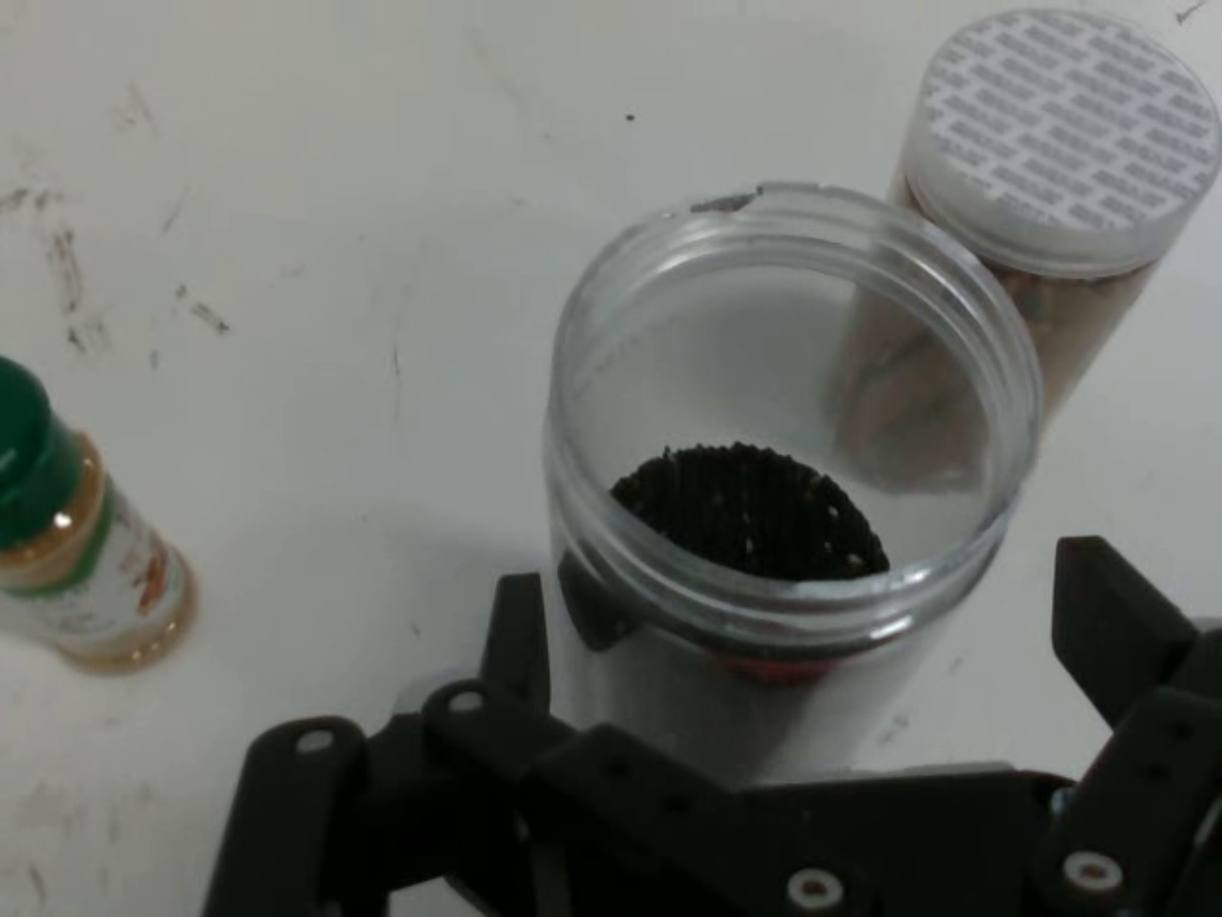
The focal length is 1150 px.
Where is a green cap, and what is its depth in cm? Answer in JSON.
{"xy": [41, 453], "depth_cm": 23.2}
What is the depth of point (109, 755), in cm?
29.6
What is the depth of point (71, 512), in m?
0.248
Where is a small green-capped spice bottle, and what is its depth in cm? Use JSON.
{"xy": [96, 583], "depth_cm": 26.7}
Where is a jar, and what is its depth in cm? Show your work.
Location: (1062, 151)
Edge pixels: (918, 102), (1155, 267)
Span in pixels = √((1155 − 918)² + (267 − 102)²) = 289 px
Real span ≈ 6.1 cm
Depth = focal length × real span / span in pixels = 1150 × 6.1 / 289 = 24.3 cm
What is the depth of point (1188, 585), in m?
0.322
